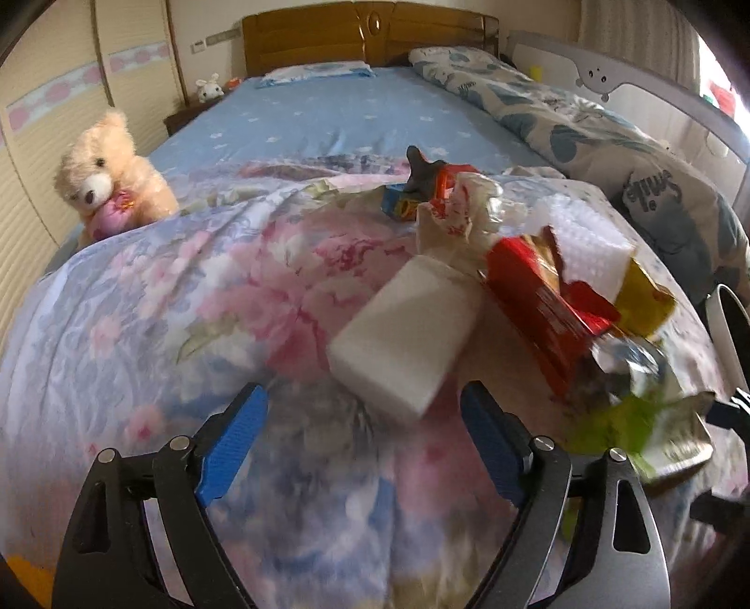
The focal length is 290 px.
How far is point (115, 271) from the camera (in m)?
0.20
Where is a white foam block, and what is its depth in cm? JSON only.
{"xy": [394, 354], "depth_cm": 11.6}
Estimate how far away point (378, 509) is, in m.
0.10
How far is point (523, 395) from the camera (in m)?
0.13
